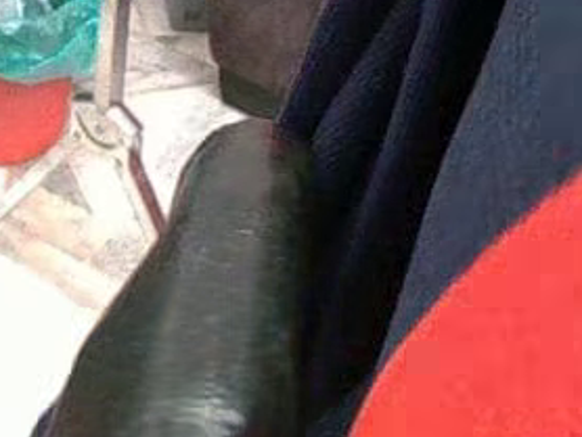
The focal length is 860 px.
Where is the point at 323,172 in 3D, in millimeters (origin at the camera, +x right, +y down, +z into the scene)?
(4, -5, 99)

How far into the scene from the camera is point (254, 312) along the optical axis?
68 millimetres

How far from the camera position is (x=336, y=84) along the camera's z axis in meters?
0.102

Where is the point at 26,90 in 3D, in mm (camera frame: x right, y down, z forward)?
(-318, -156, 1042)

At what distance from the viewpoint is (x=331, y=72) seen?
10.1cm

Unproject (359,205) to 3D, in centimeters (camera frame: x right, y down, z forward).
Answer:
(0.8, -0.1, 9.6)

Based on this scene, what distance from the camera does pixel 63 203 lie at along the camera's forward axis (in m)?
1.113

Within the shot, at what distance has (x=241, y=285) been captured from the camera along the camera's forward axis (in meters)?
0.069

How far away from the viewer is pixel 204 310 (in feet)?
0.219

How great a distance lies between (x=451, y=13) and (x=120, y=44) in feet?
2.426

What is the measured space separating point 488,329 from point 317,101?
5.0 centimetres

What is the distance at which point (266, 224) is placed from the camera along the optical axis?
0.077 metres

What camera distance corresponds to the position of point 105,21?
77.1 cm

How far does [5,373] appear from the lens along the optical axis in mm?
937
